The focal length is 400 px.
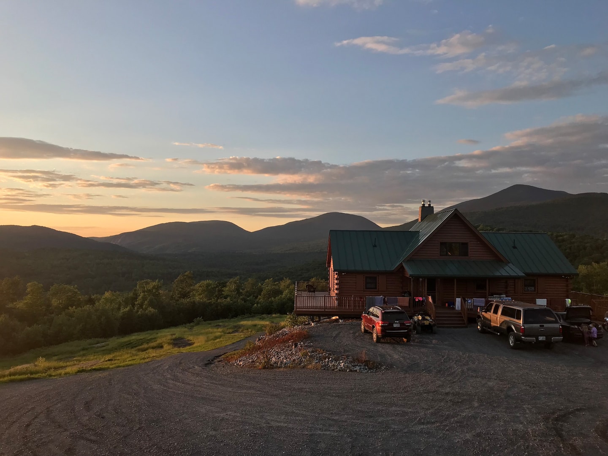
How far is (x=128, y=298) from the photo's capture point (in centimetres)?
6531

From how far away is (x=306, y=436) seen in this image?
31.0 feet

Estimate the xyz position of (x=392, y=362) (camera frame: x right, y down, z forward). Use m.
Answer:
(3.70, 5.64, 16.81)

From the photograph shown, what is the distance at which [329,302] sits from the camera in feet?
95.2

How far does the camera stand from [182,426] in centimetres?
1035

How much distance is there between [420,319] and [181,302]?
5033 cm

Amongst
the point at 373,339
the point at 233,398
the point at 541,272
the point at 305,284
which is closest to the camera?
the point at 233,398

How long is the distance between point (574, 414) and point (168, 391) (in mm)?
12894

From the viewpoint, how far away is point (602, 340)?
21.0 m

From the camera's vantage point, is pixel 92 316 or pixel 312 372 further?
pixel 92 316

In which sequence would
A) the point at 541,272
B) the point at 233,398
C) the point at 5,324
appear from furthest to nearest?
1. the point at 5,324
2. the point at 541,272
3. the point at 233,398

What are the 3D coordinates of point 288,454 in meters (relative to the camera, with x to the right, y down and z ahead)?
(-0.34, 4.85, 8.58)

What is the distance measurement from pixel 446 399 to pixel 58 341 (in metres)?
52.4

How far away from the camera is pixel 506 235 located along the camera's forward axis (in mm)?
32062

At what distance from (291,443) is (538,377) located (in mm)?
10317

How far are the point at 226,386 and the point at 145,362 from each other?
12.9 meters

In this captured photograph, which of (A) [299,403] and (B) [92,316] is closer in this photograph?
(A) [299,403]

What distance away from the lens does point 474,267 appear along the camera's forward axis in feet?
91.3

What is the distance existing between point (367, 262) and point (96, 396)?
1965cm

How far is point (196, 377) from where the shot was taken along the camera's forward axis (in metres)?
17.3

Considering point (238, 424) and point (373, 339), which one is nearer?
point (238, 424)

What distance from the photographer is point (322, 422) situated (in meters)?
10.3

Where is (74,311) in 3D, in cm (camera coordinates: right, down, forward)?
(-3137, 1146, 5466)
